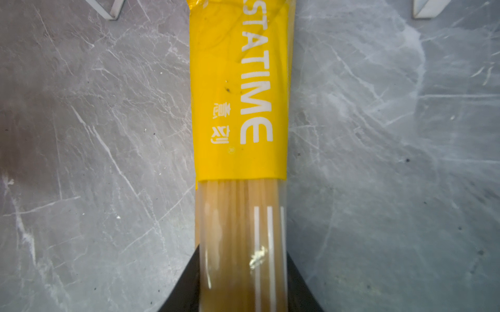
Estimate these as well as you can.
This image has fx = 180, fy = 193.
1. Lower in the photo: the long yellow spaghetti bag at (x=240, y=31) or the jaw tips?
the jaw tips
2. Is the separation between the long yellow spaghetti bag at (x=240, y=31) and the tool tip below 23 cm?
yep
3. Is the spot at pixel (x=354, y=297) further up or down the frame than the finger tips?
down
